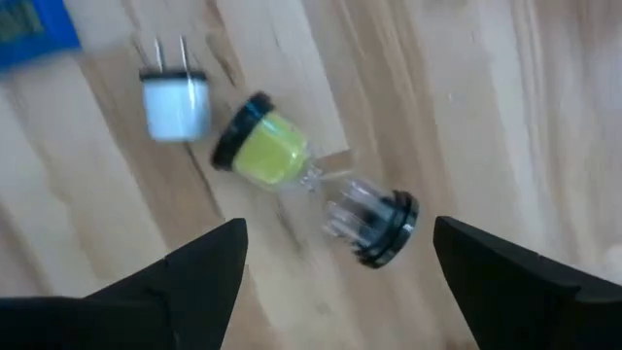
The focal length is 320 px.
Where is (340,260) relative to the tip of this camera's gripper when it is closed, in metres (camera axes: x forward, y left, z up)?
(0.094, -0.004, -0.037)

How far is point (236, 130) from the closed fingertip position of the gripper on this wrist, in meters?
0.077

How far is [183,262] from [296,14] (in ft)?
0.486

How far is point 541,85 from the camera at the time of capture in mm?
177

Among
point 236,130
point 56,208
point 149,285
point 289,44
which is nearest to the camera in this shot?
point 149,285

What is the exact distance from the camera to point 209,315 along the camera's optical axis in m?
0.076

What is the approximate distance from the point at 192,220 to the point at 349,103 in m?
0.121

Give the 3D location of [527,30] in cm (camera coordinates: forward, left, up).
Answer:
(17.0, -11.5, 7.9)

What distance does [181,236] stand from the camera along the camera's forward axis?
7.94 inches

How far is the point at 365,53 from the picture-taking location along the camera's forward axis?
0.572 ft

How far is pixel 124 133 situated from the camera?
187 millimetres

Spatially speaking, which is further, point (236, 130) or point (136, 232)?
point (136, 232)

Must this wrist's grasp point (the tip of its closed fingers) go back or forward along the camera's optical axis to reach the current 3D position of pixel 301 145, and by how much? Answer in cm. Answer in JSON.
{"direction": "forward", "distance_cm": 5.7}

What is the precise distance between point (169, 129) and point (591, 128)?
9.31 inches

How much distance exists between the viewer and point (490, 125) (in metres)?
0.182

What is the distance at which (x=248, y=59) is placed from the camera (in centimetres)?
17.6

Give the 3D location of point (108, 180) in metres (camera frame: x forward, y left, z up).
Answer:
(0.194, 0.131, -0.004)

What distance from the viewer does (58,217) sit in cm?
20.0

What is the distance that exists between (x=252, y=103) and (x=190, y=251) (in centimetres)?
9.6

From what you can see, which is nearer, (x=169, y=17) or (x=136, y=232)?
(x=169, y=17)

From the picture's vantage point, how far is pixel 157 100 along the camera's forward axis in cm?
15.3

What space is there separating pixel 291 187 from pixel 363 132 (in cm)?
5.5

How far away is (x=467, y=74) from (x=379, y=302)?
153 mm

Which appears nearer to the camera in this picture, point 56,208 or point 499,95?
point 499,95

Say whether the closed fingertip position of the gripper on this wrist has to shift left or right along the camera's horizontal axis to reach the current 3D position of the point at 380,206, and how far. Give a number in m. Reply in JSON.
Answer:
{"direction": "right", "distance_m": 0.023}

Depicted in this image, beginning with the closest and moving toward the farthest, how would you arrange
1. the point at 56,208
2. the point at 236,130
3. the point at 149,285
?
the point at 149,285, the point at 236,130, the point at 56,208

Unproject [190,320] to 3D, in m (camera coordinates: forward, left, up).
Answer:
(0.067, 0.027, -0.032)
